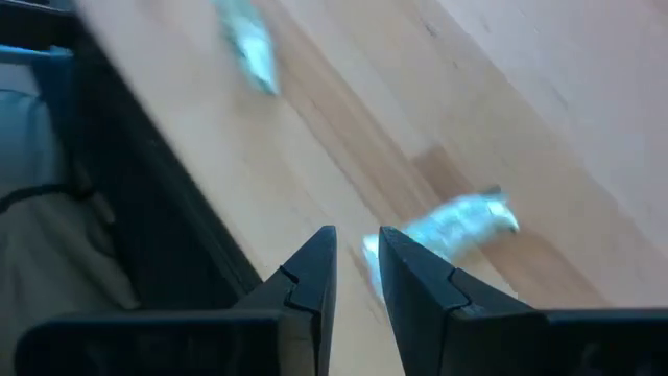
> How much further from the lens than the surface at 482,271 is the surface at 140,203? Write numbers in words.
Seventy-eight millimetres
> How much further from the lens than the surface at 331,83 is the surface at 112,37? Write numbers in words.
Fifty-one millimetres
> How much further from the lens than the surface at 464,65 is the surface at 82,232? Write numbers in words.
Ninety-one millimetres
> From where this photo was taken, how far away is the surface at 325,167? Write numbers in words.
One hundred forty-nine millimetres
